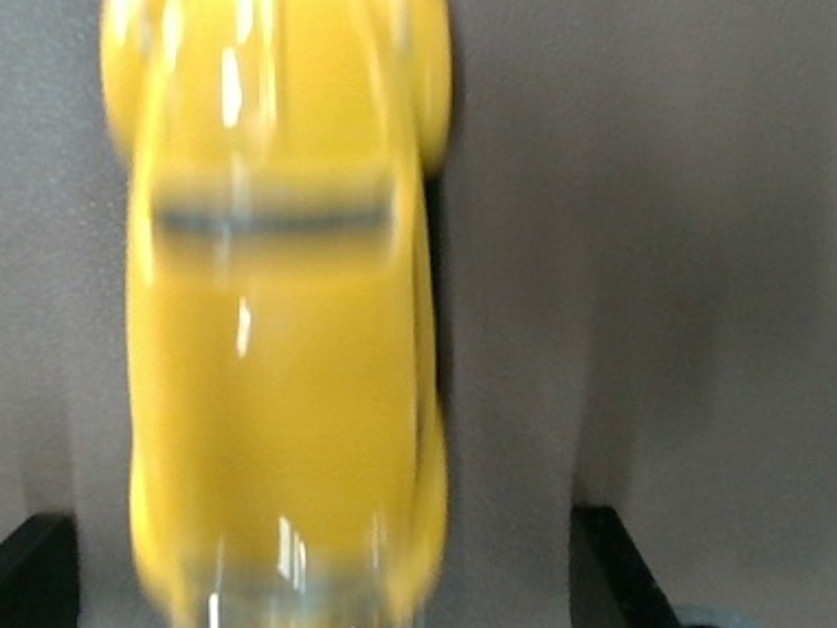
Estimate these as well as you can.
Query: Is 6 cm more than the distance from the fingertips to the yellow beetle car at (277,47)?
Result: No
